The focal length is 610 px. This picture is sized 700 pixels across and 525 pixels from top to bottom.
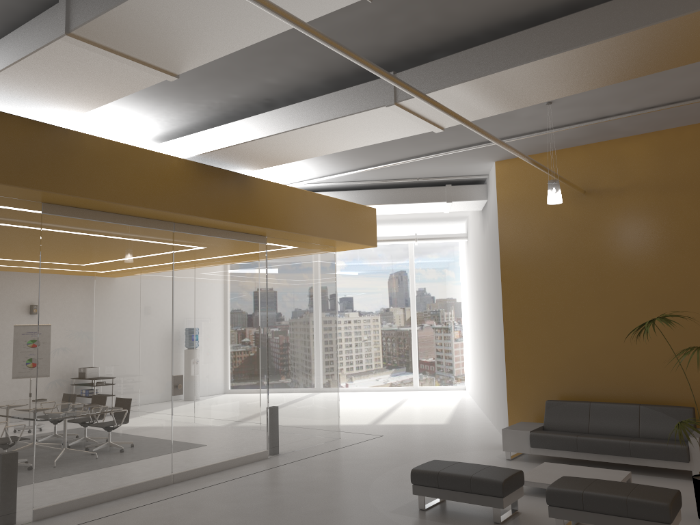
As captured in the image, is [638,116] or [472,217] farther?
[472,217]

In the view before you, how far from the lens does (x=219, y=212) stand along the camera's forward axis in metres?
7.83

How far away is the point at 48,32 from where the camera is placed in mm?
4695

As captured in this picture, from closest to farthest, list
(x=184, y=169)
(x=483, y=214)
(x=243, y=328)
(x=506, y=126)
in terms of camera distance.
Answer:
(x=184, y=169) → (x=506, y=126) → (x=243, y=328) → (x=483, y=214)

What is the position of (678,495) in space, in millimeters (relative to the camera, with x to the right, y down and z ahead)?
(2788, 1975, 5145)

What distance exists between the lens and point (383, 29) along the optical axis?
212 inches

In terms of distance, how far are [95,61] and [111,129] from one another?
9.95ft

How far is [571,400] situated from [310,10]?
6948 millimetres

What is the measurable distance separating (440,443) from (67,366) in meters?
5.72

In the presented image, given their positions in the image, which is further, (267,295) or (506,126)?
(267,295)

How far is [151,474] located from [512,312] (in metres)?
5.70

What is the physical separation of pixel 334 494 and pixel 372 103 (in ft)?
14.1

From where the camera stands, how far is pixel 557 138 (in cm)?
871

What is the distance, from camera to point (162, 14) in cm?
428

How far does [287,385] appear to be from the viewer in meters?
9.33

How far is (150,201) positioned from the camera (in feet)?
22.9

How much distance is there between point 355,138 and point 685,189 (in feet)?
15.4

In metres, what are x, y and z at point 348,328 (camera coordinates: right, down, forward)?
(-0.03, 1.95, 17.93)

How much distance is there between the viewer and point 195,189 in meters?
7.55

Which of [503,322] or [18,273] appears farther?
[503,322]

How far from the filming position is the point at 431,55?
5921 mm

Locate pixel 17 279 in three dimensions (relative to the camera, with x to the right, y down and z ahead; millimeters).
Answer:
(-3401, 178, 6200)

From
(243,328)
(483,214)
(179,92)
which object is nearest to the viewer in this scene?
(179,92)
